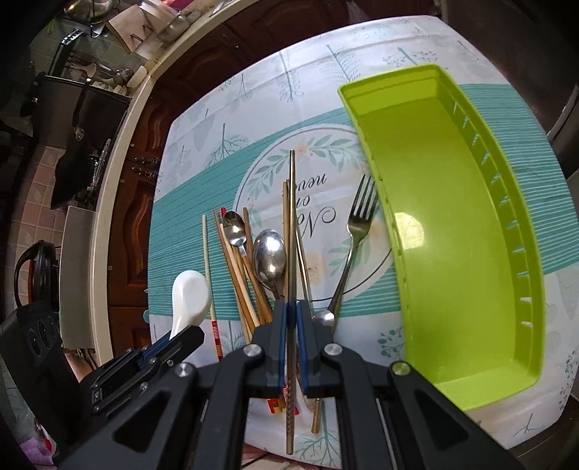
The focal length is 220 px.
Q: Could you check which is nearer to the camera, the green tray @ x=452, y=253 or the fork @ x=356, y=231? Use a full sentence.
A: The green tray @ x=452, y=253 and the fork @ x=356, y=231 differ in depth, and the closer of them is the green tray.
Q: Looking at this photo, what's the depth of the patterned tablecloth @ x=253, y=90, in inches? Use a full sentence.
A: The patterned tablecloth @ x=253, y=90 sits 12.1 inches from the camera.
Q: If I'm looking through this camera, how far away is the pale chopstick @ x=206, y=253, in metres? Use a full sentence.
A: The z-distance from the camera to the pale chopstick @ x=206, y=253 is 0.287 metres.
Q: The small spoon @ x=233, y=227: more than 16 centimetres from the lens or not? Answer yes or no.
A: Yes.
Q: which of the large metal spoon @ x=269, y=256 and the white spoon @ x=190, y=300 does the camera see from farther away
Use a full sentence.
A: Comparing the white spoon @ x=190, y=300 and the large metal spoon @ x=269, y=256, the more distant object is the large metal spoon.
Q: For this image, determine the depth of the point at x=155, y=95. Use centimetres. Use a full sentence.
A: In camera coordinates, the point at x=155, y=95 has a depth of 55.3 centimetres.
